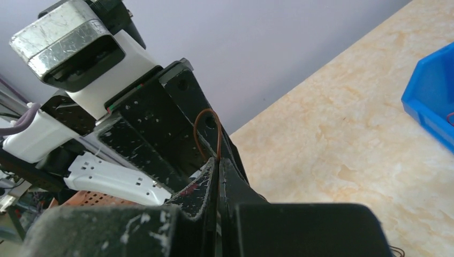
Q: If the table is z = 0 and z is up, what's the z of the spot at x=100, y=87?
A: 39.0 cm
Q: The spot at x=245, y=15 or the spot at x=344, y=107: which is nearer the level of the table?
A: The spot at x=344, y=107
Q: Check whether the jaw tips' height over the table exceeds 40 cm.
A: No
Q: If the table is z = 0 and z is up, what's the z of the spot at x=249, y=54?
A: 14.9 cm
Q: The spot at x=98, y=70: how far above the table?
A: 39.8 cm
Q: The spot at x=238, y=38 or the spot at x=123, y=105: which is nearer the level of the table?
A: The spot at x=238, y=38
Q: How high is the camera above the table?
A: 40.3 cm
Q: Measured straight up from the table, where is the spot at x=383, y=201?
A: 0.0 cm
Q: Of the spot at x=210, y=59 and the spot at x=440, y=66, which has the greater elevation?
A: The spot at x=210, y=59
